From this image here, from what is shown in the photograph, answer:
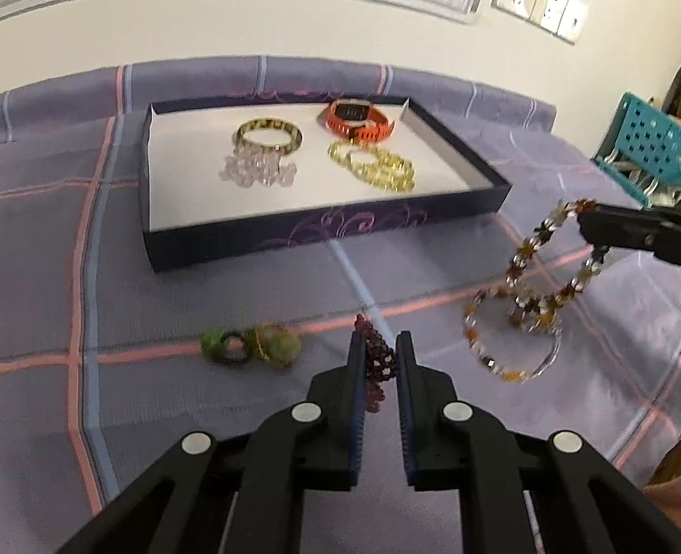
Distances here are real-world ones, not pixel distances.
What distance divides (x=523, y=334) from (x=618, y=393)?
0.09m

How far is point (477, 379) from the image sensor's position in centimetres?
19.1

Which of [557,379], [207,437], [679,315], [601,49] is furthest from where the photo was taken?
[601,49]

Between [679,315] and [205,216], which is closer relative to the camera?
[205,216]

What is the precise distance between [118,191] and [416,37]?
0.43 m

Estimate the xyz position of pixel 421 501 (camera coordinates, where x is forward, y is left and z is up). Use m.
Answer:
(0.140, -0.035, -0.106)

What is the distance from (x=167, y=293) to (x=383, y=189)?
0.19 m

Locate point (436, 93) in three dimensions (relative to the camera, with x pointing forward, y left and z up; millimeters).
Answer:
(476, -140, 276)

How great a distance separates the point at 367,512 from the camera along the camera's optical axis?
134mm

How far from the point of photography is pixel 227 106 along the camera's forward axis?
315 mm

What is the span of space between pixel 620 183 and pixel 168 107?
40.62 inches

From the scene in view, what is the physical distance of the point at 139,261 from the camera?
0.20 metres

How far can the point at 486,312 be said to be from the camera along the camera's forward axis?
228 mm

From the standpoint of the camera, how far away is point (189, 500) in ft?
0.18

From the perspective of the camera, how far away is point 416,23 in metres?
0.40

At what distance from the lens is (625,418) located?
0.581 feet

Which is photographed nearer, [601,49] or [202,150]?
[202,150]

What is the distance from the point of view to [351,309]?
0.692ft

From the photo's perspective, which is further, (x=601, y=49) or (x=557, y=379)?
(x=601, y=49)

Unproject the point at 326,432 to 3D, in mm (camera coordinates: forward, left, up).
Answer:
(79, 4, -37)

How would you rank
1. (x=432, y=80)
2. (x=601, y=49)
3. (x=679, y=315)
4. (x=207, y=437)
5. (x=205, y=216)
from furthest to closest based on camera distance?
(x=601, y=49)
(x=432, y=80)
(x=679, y=315)
(x=205, y=216)
(x=207, y=437)

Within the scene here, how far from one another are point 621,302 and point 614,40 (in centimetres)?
70.2

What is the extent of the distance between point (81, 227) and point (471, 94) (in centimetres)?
55.6
